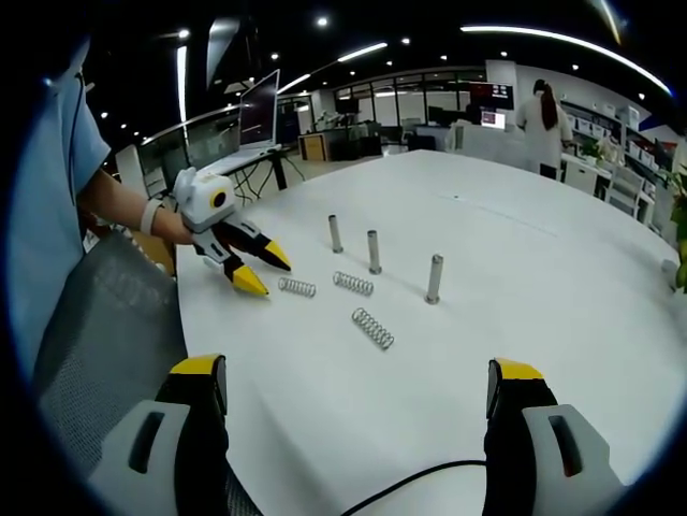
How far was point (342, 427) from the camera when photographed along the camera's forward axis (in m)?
0.145

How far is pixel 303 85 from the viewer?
186.10 inches

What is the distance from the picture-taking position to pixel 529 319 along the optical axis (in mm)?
194

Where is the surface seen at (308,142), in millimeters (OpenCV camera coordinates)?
(-1009, -2750, 4636)

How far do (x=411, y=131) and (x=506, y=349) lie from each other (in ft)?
17.512

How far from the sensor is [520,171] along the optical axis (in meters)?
0.708

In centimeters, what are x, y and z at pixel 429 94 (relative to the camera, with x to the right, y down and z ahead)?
(190.9, -416.8, 426.4)

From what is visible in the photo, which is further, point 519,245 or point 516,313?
point 519,245

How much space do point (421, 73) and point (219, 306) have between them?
636.9 cm

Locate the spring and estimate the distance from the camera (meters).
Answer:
[371, 328], 0.216 meters

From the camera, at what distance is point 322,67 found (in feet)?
12.995

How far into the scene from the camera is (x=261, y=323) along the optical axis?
0.810 feet

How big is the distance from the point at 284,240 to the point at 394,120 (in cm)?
595.3

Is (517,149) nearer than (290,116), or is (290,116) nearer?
(517,149)

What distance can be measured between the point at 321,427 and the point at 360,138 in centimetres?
523.5

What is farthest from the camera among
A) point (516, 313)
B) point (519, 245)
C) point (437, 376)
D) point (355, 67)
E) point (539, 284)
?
point (355, 67)

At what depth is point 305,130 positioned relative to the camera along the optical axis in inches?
210.04

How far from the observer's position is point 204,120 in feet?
13.295
